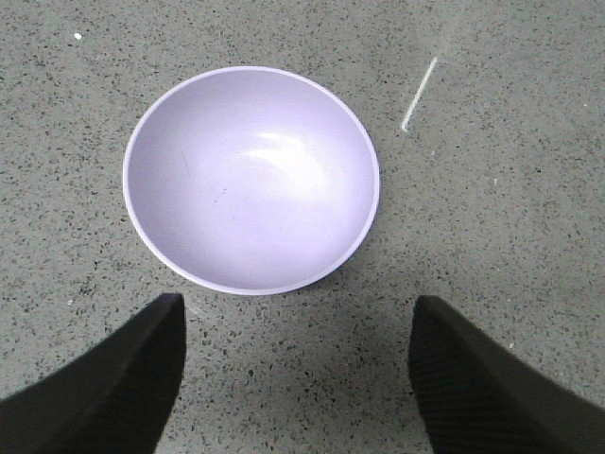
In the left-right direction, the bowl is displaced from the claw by 30 mm left.
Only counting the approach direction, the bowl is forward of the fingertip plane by 187 mm.
